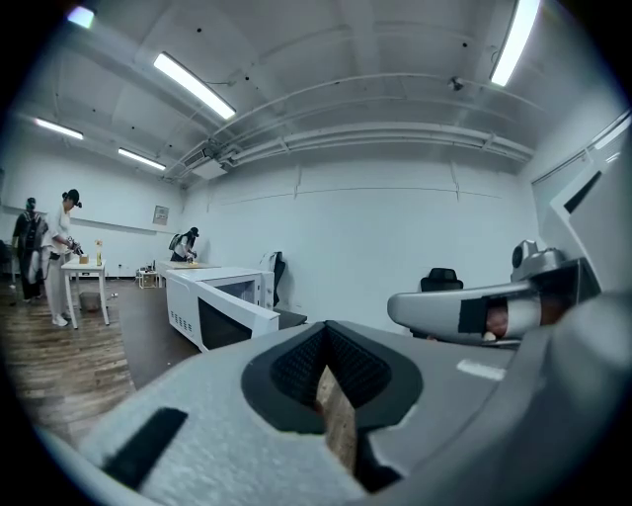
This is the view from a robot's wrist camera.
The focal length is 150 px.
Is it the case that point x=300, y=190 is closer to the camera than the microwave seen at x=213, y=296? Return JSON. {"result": false}
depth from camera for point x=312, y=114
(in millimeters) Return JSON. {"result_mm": 1884}
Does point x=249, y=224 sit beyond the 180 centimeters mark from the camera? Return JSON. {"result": true}
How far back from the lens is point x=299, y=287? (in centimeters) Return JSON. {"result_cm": 235.0}
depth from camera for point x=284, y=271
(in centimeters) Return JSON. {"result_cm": 245.6}
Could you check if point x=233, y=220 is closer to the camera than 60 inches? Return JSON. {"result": false}
